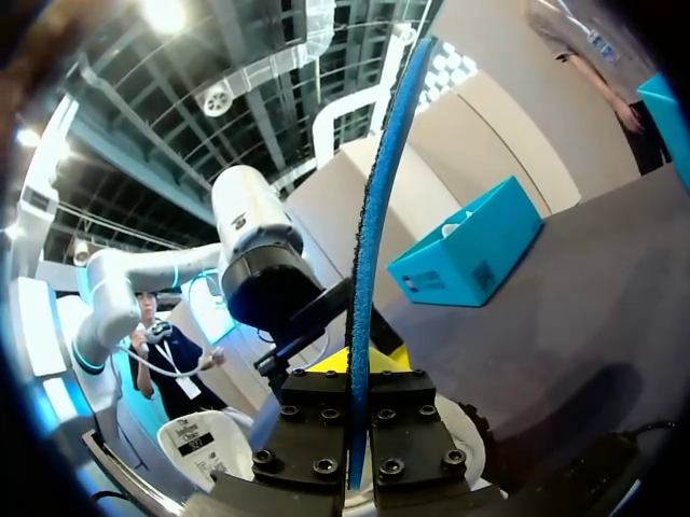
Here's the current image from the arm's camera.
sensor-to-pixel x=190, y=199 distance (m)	4.23
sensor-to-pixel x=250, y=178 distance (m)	0.29
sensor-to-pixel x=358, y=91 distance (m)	4.08
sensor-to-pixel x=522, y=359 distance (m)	0.18
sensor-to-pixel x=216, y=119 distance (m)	3.25
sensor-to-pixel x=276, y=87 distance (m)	3.25
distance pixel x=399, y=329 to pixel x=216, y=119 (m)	5.18
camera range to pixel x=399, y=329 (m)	0.57
